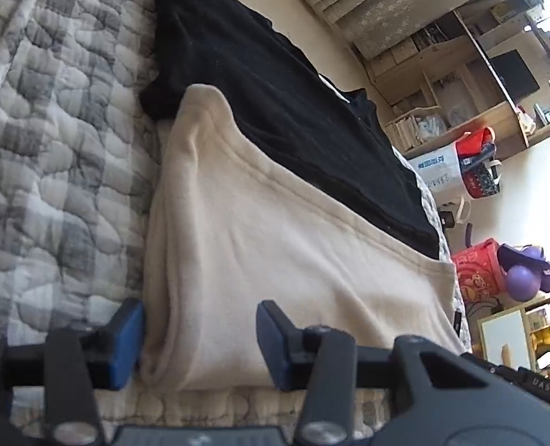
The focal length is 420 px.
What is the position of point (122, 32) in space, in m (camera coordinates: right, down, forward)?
(-0.084, -0.110, 0.214)

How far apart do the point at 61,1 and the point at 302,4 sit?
2.159 m

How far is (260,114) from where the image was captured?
0.878 feet

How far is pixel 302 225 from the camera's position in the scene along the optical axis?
25.9cm

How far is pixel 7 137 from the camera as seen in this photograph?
136 millimetres

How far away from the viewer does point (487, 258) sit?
5.667ft

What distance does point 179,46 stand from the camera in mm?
218

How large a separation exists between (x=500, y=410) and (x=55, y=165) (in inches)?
6.42

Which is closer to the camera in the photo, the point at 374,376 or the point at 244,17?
the point at 374,376

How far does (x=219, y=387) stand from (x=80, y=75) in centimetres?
15.6

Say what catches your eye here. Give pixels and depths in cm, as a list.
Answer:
- folded black garment (260, 76): 29.1 cm
- folded beige garment (260, 241): 22.2 cm

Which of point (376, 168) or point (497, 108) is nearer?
point (376, 168)

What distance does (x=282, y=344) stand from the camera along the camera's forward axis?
0.108 metres

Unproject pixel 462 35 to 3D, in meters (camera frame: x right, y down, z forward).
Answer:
(1.188, -1.102, 2.223)

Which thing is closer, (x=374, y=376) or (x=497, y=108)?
(x=374, y=376)

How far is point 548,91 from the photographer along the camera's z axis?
2038 millimetres

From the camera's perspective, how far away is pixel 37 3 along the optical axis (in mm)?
172

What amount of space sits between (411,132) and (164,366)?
2289 mm
